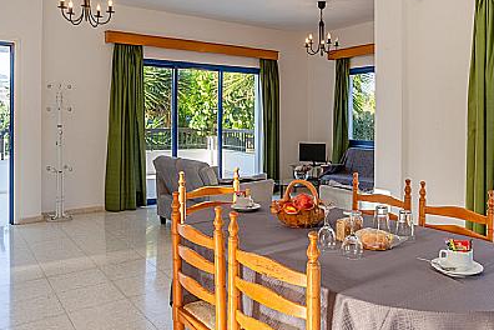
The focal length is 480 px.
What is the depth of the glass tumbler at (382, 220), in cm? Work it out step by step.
Edges: (381, 205), (381, 230)
Actual size: about 11.5 cm
Size in the image = 230 - 205 = 25 px
Distance = focal length * actual size / size in the image = 480 * 11.5 / 25 = 220.8 cm
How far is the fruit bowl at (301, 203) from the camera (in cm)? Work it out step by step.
Edges: (270, 210), (324, 210)
Actual size: about 27.0 cm
Size in the image = 324 - 270 = 54 px
Distance = focal length * actual size / size in the image = 480 * 27.0 / 54 = 240.0 cm
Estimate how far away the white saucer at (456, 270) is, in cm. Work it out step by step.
Edges: (430, 265), (483, 269)
Actual size: about 19.4 cm
Size in the image = sqrt((483 - 430)^2 + (269 - 265)^2) = 53 px
Distance = focal length * actual size / size in the image = 480 * 19.4 / 53 = 175.7 cm
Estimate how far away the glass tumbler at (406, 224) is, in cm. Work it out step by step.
Edges: (407, 210), (405, 240)
Actual size: about 14.2 cm
Size in the image = sqrt((407 - 405)^2 + (240 - 210)^2) = 30 px
Distance = focal length * actual size / size in the image = 480 * 14.2 / 30 = 227.2 cm
